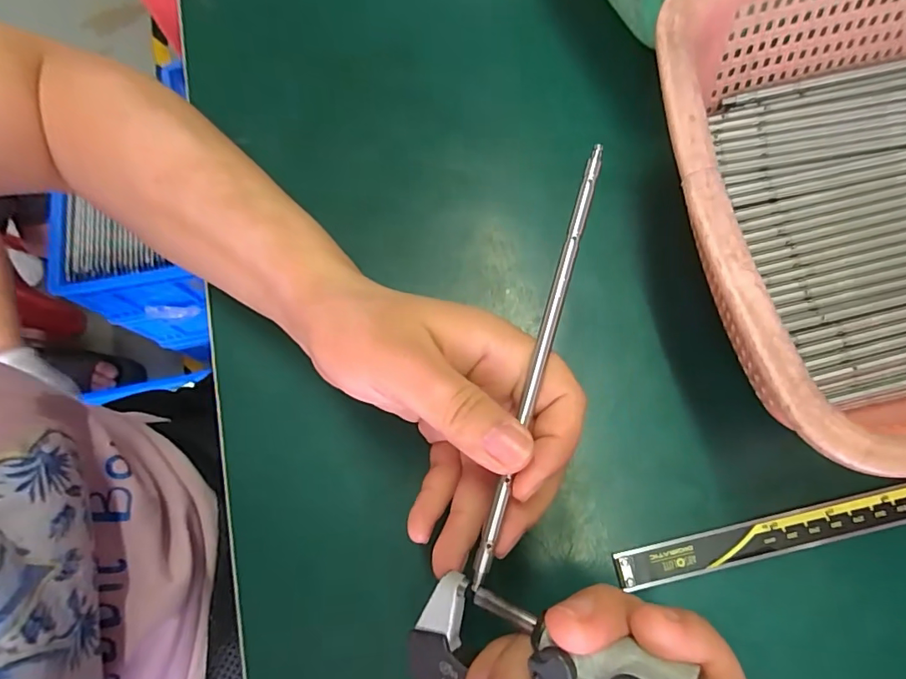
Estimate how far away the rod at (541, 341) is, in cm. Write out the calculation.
Opposite edges: (600, 145), (474, 590)
True span ≈ 16.5 cm
Span in pixels = √((600 - 474)² + (590 - 145)²) = 462 px
Focal length ≈ 500 px
Distance from the camera = focal length × true span / span in pixels = 500 × 16.5 / 462 = 17.9 cm
